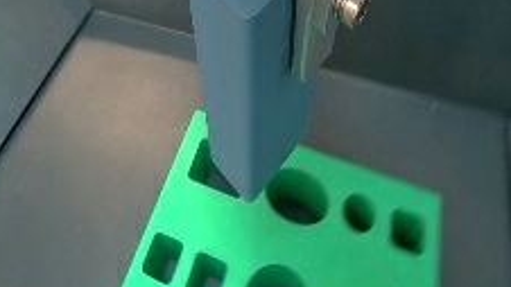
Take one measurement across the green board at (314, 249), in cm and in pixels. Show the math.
True span ≈ 24.0 cm
Opposite edges: (139, 249), (439, 249)
Span in the image = 439 − 139 = 300 px
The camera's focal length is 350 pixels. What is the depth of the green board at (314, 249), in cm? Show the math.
Distance from the camera = focal length × true span / span in the image = 350 × 24.0 / 300 = 28.0 cm
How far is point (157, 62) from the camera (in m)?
0.447
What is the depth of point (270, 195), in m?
0.333
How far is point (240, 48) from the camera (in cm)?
12.0
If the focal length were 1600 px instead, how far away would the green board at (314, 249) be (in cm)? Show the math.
Distance from the camera = focal length × true span / span in the image = 1600 × 24.0 / 300 = 128.0 cm
